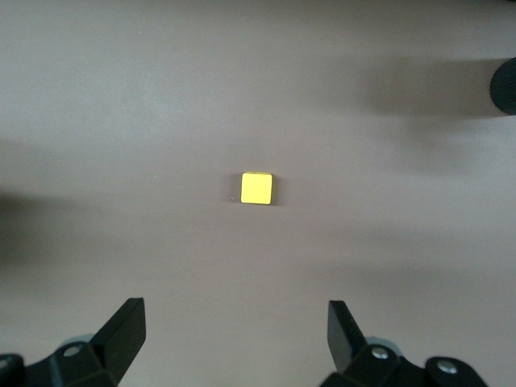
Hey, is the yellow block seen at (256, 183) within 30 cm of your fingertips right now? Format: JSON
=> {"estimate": false}
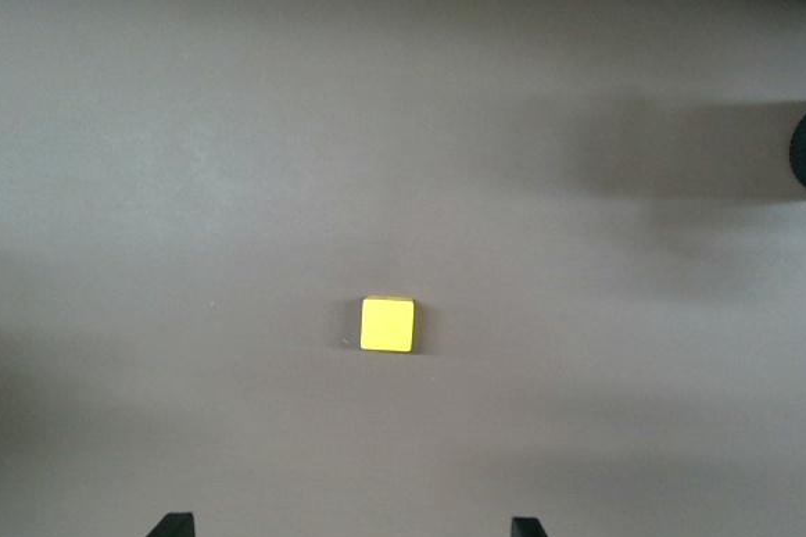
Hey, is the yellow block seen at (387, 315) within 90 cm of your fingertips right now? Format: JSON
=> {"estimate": true}
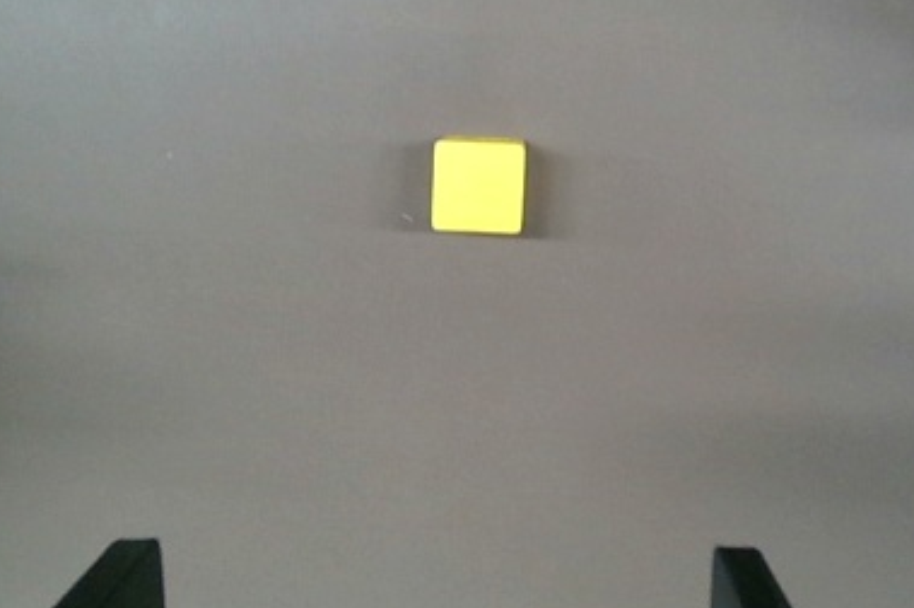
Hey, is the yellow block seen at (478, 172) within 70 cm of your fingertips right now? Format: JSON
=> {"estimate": true}
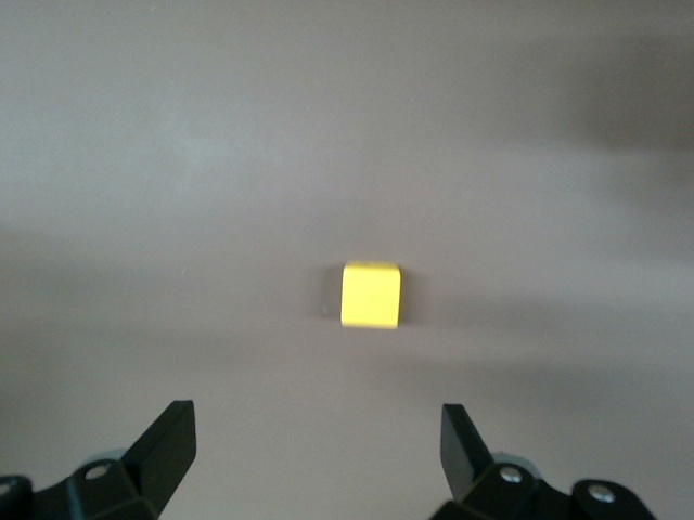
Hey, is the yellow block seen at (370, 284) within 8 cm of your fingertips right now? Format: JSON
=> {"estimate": false}
